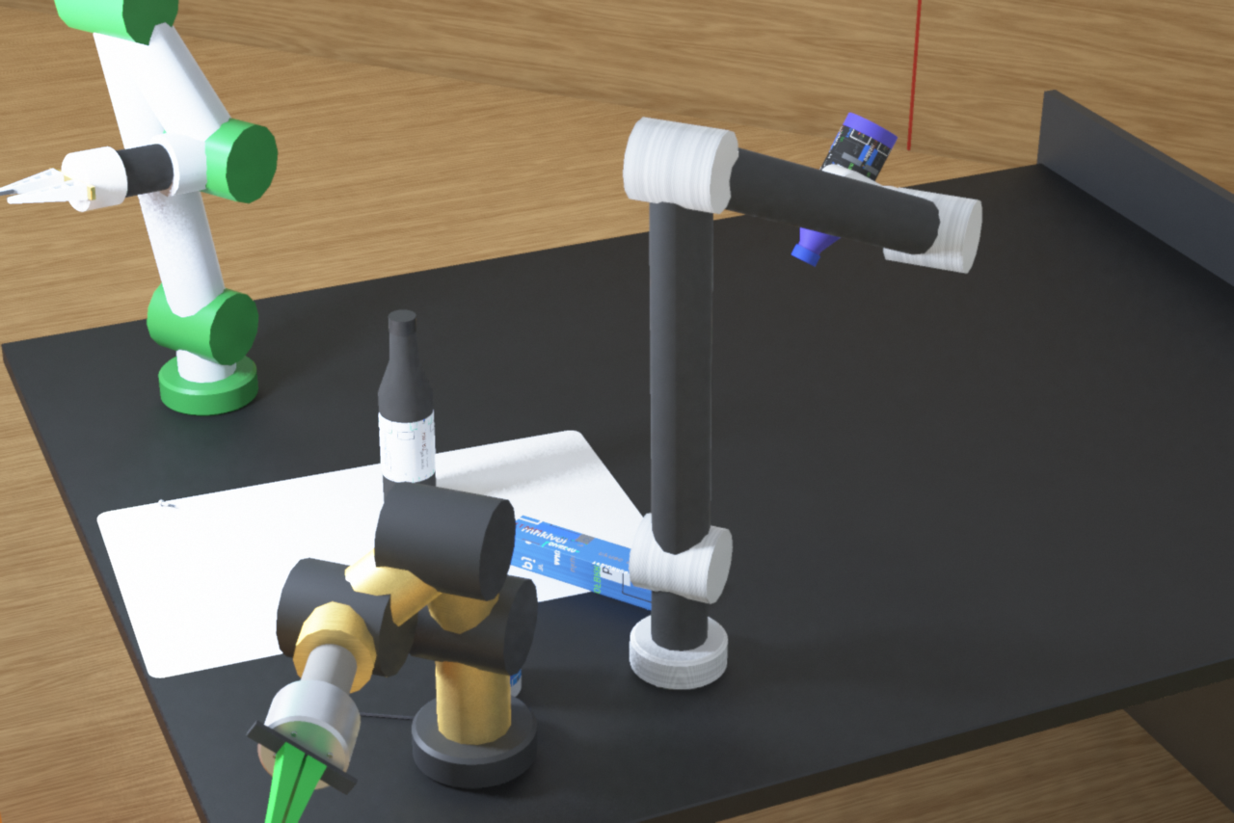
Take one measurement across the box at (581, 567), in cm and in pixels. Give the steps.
Real size ≈ 5.5 cm
Opposite edges: (576, 585), (592, 536)
Size in pixels = √((592 - 576)² + (585 - 536)²) = 52 px
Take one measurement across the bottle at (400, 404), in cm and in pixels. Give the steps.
Real size ≈ 5.8 cm
Opposite edges: (379, 405), (432, 403)
Size in pixels = √((432 - 379)² + (405 - 403)²) = 53 px
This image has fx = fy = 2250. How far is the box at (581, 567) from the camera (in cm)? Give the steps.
Distance from the camera = focal length × real size / size in pixels = 2250 × 5.5 / 52 = 238.0 cm
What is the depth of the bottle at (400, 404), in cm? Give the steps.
Distance from the camera = focal length × real size / size in pixels = 2250 × 5.8 / 53 = 246.2 cm
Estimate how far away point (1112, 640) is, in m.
2.30
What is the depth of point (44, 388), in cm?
276.2
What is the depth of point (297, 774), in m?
1.77
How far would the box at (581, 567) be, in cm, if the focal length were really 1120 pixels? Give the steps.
Distance from the camera = focal length × real size / size in pixels = 1120 × 5.5 / 52 = 118.5 cm
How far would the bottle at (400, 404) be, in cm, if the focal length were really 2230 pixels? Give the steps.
Distance from the camera = focal length × real size / size in pixels = 2230 × 5.8 / 53 = 244.0 cm
